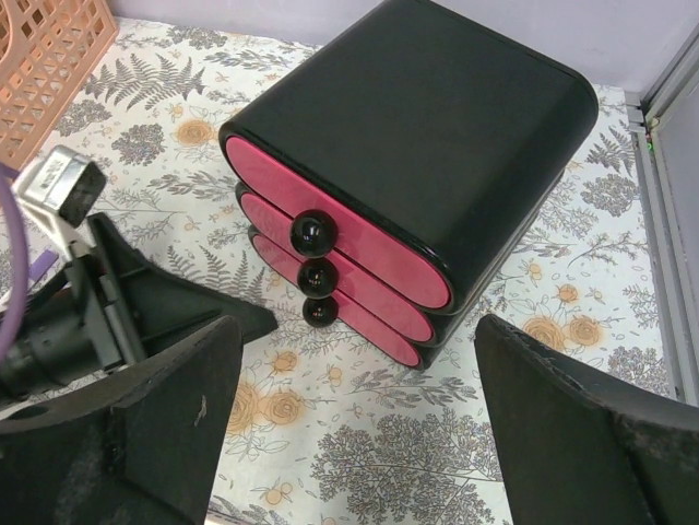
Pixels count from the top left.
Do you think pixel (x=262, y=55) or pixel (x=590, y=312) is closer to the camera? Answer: That's pixel (x=590, y=312).
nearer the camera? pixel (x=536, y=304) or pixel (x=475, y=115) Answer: Pixel (x=475, y=115) is the nearer one.
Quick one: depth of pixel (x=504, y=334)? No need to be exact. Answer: Close to 0.12 metres.
